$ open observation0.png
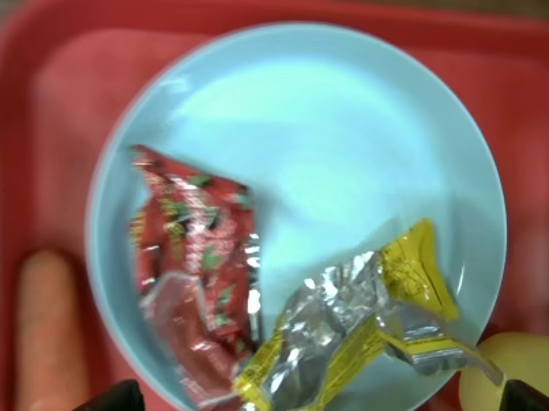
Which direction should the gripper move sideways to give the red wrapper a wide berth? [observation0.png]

right

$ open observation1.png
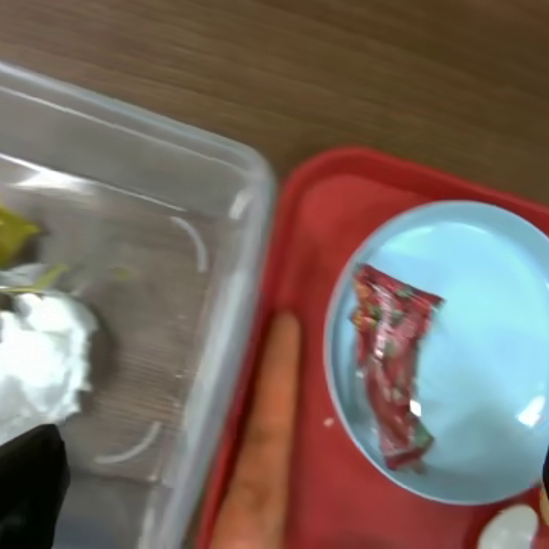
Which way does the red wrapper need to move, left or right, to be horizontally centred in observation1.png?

left

